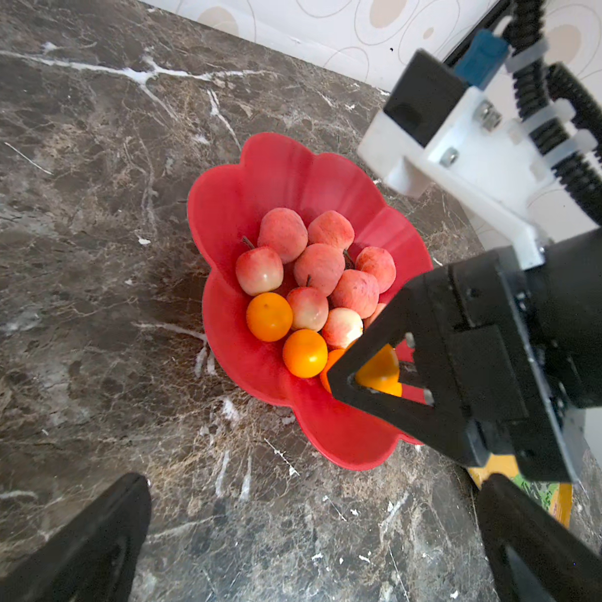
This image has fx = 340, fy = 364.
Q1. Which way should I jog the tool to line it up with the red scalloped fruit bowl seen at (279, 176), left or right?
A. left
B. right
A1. A.

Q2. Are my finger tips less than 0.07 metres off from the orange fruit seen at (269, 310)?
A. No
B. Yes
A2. A.

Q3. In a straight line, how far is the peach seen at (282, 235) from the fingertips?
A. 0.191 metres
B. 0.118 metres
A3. A.

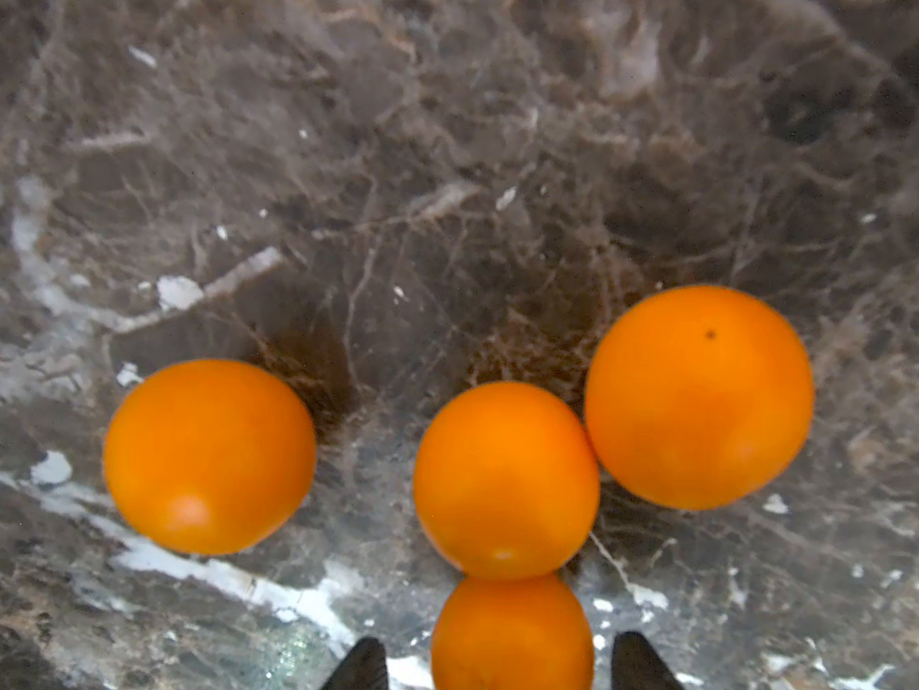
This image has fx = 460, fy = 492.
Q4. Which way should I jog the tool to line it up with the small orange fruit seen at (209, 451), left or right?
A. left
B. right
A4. A.

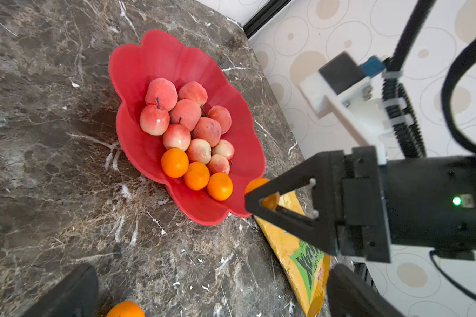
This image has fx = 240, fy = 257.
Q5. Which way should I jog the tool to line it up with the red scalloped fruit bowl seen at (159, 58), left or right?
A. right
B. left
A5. B.

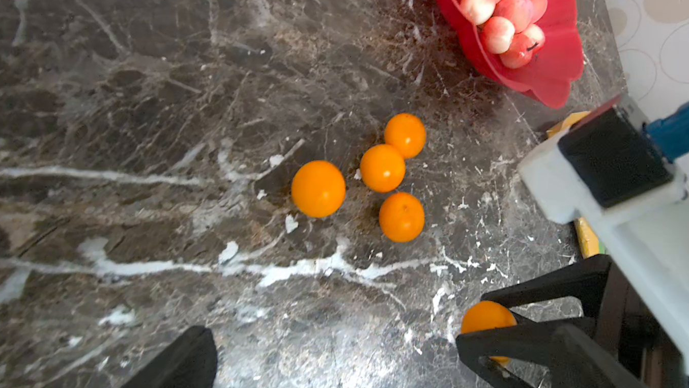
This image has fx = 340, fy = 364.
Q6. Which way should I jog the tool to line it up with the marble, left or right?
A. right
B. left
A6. B.

